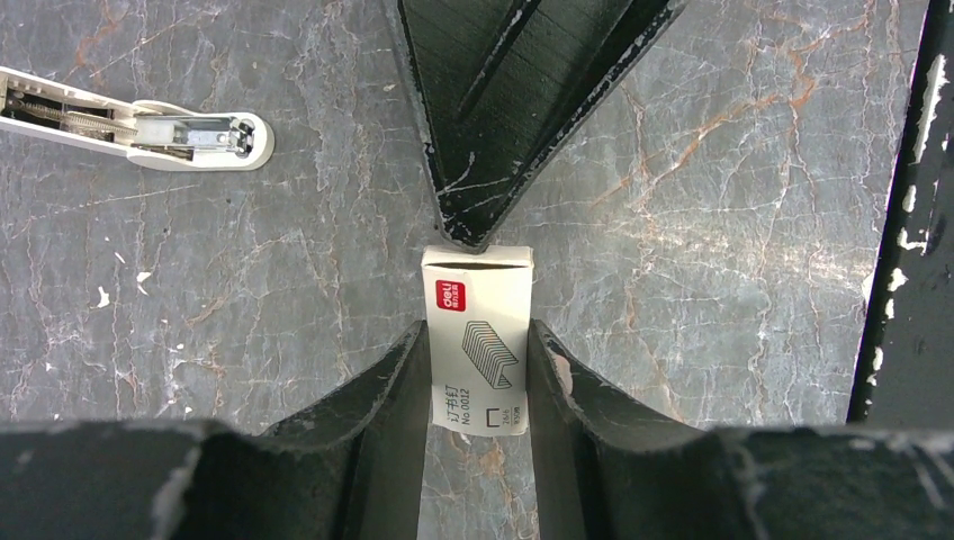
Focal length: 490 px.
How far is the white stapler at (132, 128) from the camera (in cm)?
22.8
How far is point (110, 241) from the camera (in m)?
0.25
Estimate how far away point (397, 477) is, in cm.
8.2
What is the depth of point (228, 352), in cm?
23.6
